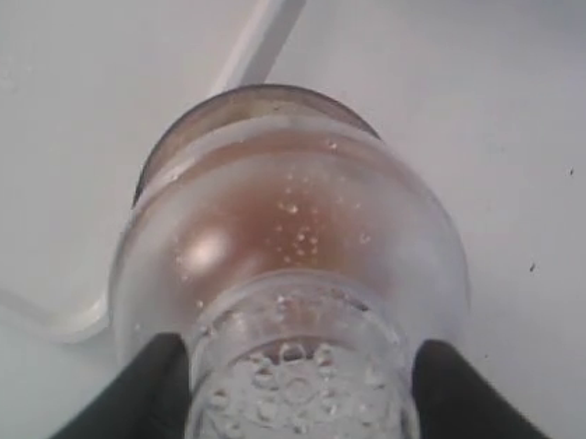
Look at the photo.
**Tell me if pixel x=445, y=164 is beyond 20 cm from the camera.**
yes

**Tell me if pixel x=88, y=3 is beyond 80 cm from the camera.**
no

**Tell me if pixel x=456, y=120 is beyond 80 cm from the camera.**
no

